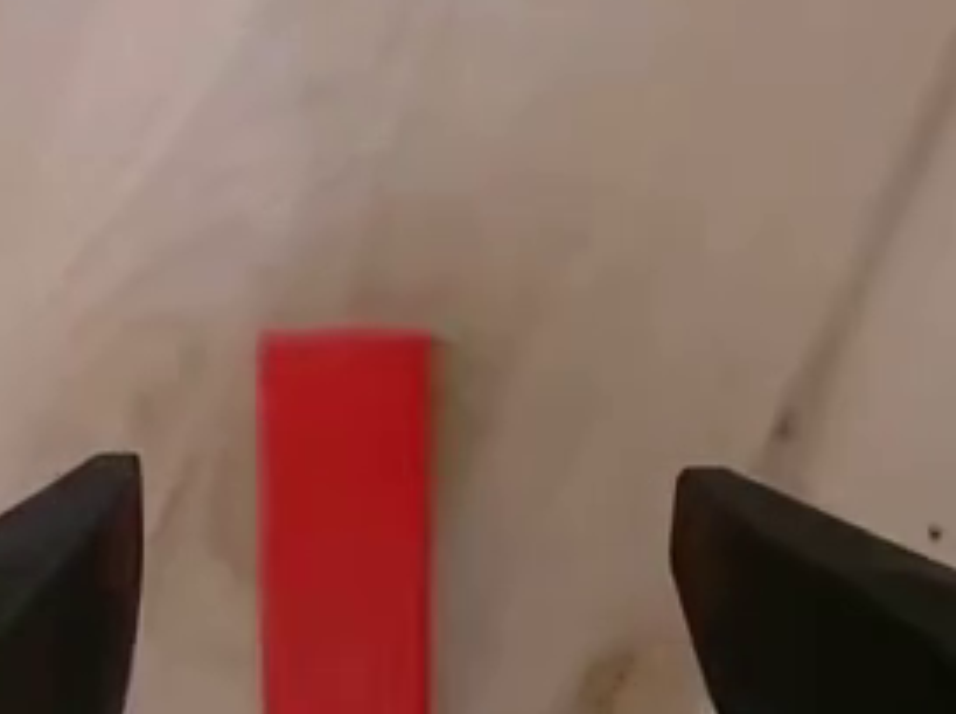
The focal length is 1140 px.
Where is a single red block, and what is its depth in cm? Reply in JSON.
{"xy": [348, 582], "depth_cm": 19.9}
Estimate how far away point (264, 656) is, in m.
0.202
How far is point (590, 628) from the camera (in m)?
0.215
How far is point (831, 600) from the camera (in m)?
0.082
